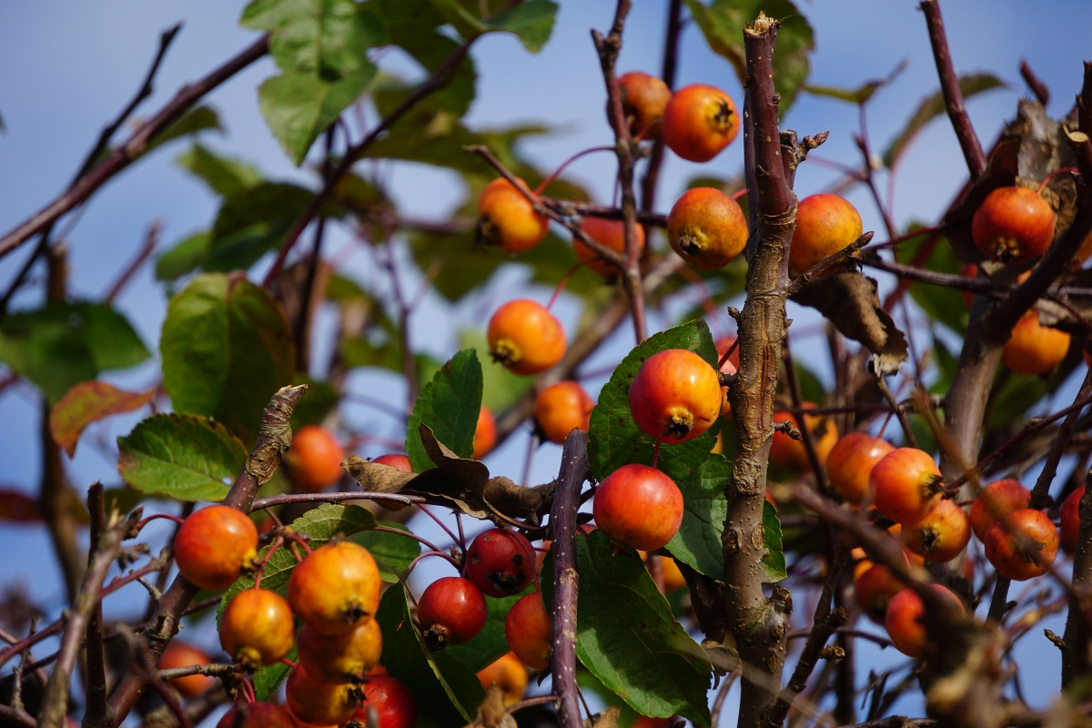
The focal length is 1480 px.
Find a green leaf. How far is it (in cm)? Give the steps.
Position in the image: (225, 351)
Edge pixels: (212, 273), (245, 441)
Span in the image = √((245 − 212)² + (441 − 273)²) = 171 px
Actual span ≈ 5.4 cm
Depth = focal length × actual span / span in the image = 1480 × 5.4 / 171 = 46.7 cm
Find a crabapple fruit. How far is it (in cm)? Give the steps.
Position in the image: (675, 395)
Edge pixels: (638, 426), (711, 364)
Span in the image = √((711 − 638)² + (426 − 364)²) = 96 px
Actual span ≈ 2.0 cm
Depth = focal length × actual span / span in the image = 1480 × 2.0 / 96 = 30.8 cm
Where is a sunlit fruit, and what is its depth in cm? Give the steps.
Position in the image: (335, 587)
Edge pixels: (303, 620), (369, 552)
Span in the image = √((369 − 303)² + (620 − 552)²) = 95 px
Actual span ≈ 1.9 cm
Depth = focal length × actual span / span in the image = 1480 × 1.9 / 95 = 29.6 cm
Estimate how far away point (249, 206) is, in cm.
55.2
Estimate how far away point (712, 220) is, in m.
0.36
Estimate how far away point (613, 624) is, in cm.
32.9
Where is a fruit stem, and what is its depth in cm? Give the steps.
Position in the image: (567, 164)
Edge pixels: (535, 188), (612, 147)
Span in the image = √((612 − 535)² + (188 − 147)²) = 87 px
Actual span ≈ 2.6 cm
Depth = focal length × actual span / span in the image = 1480 × 2.6 / 87 = 44.2 cm
